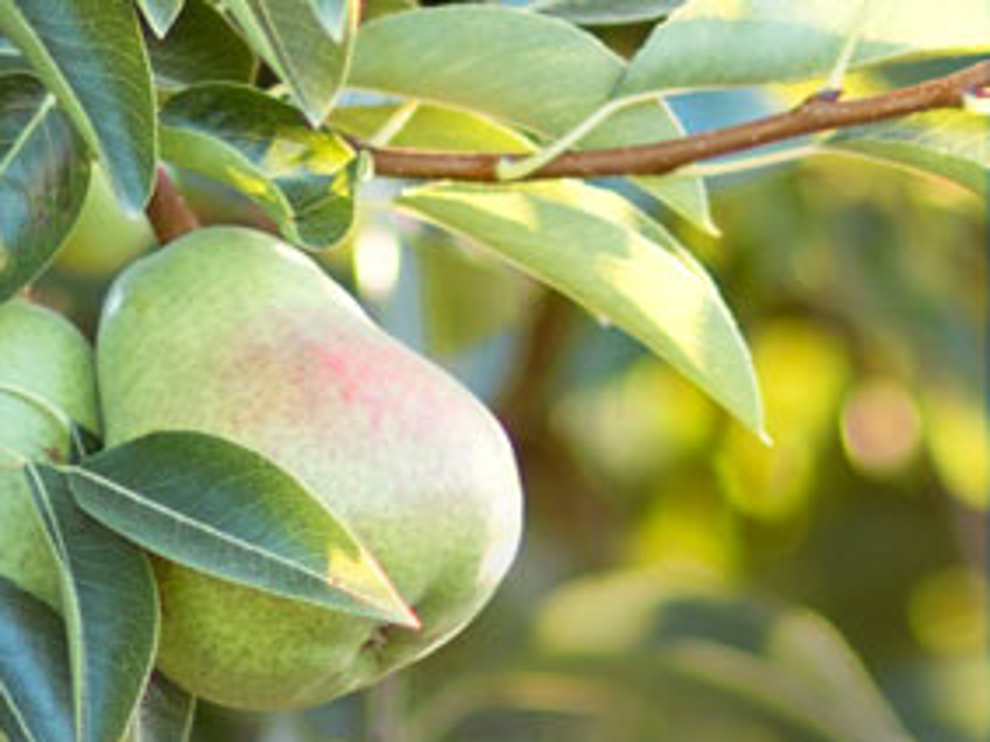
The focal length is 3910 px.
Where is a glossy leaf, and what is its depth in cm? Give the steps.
Position in the image: (610, 274)
Edge pixels: (428, 187), (764, 411)
Apparent span = √((764 − 428)² + (411 − 187)²) = 404 px
Physical span ≈ 7.2 cm
Depth = focal length × physical span ÷ apparent span = 3910 × 7.2 ÷ 404 = 69.7 cm
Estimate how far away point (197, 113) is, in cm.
69.1
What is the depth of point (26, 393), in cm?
69.6
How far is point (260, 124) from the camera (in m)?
0.688
